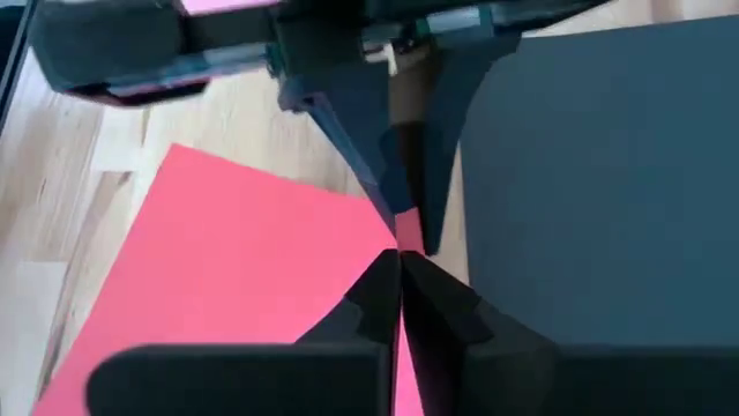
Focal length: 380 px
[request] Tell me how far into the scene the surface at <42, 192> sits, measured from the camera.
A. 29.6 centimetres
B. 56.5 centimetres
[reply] A
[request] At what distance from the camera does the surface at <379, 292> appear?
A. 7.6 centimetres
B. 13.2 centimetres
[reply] A
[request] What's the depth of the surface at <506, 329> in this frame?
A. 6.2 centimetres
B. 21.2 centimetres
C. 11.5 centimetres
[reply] A
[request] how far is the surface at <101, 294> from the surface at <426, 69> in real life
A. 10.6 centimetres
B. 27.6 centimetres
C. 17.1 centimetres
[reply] B
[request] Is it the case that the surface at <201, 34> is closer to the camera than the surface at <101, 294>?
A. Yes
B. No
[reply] A
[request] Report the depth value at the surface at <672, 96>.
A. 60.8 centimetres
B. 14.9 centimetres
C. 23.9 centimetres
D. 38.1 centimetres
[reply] C
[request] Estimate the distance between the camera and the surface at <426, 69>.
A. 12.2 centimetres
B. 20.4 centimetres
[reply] A
